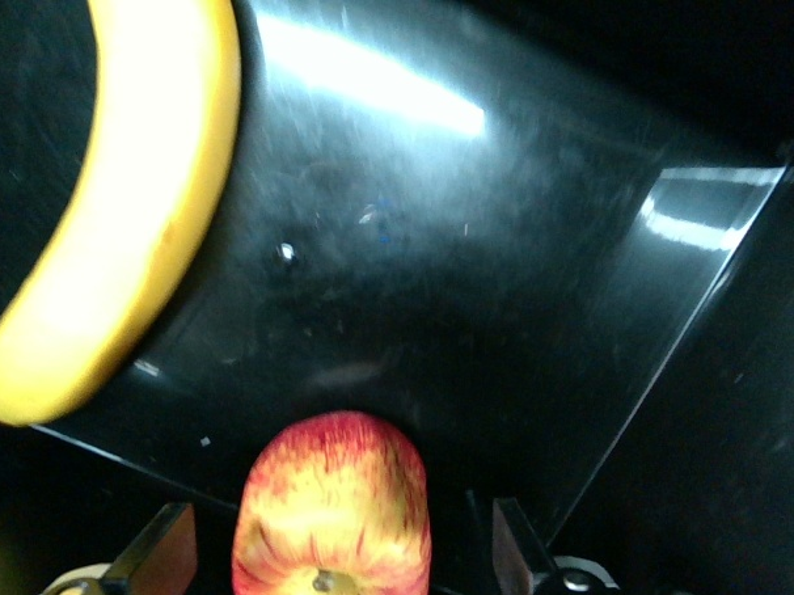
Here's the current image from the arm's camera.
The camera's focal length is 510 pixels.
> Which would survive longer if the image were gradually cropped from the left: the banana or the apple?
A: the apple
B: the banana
A
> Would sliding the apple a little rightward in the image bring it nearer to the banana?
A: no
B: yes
A
